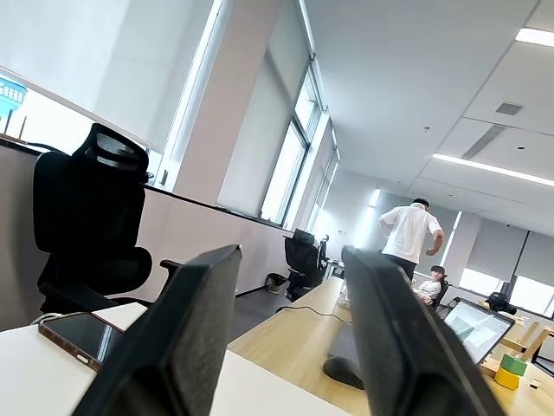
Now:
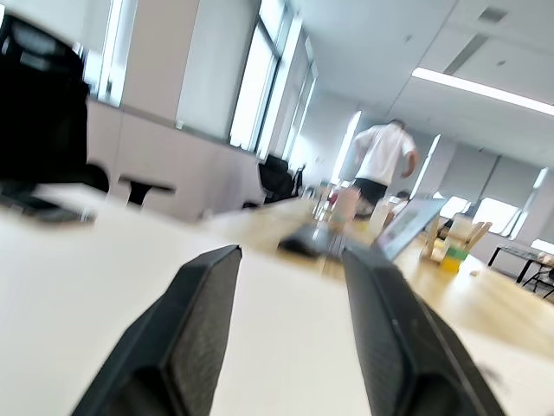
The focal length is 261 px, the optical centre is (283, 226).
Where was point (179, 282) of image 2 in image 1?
on the gripper
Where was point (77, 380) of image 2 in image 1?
out of view
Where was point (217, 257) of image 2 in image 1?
on the gripper
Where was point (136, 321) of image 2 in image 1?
on the gripper
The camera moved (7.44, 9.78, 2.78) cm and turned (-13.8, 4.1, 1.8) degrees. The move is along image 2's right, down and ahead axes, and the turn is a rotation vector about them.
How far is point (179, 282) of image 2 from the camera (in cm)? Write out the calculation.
In image 1: it moves with the camera, so can't triangulate
Depth ≈ 6.8 cm
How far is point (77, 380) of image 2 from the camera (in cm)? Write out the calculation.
In image 1: out of view, so can't triangulate
Depth ≈ 15.4 cm
